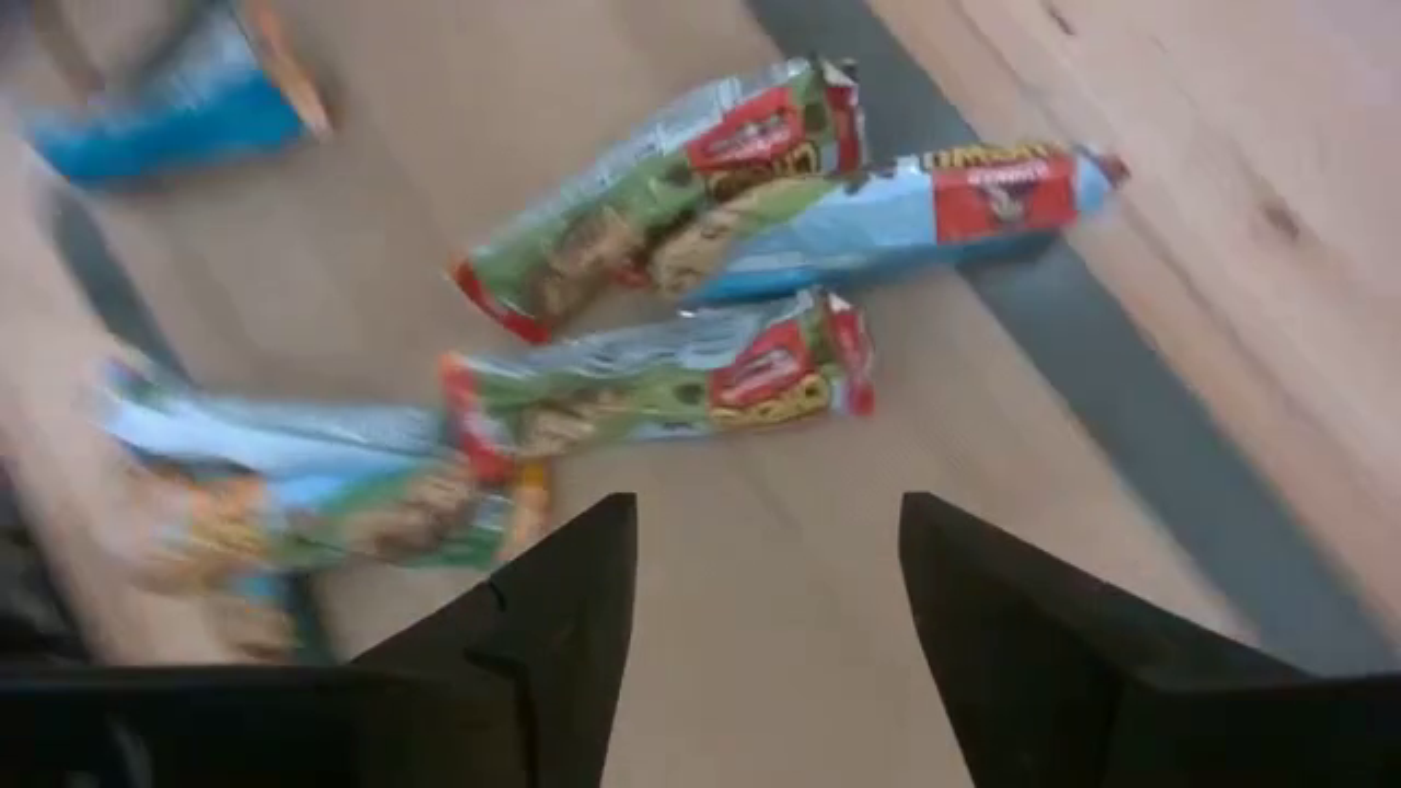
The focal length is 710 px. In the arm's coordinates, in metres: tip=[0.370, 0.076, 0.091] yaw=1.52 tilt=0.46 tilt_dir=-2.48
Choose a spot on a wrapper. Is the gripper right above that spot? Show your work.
Wrapper: pixel (756, 364)
Spot straight below the gripper: (848, 457)
Error right in the image ≈ -0.021 m
Error up in the image ≈ 0.026 m
Image right, in the arm's axes = (cos(yaw), sin(yaw)) = (cos(1.52), sin(1.52)) = (0.051, 0.999)
Image up, in the arm's axes = (-sin(yaw), cos(yaw)) = (-0.999, 0.051)
Move = error right × image right + error up × image up = -0.021 × (0.051, 0.999) + 0.026 × (-0.999, 0.051) = (-0.027, -0.020) m
New position = tip + move = (0.370, 0.076) + (-0.027, -0.020) = (0.343, 0.056) m
Distance to move = √((-0.027)² + (-0.020)²) = 0.034 m
Lined up (within 0.02 m)? 0.034 ≥ 0.02, so no
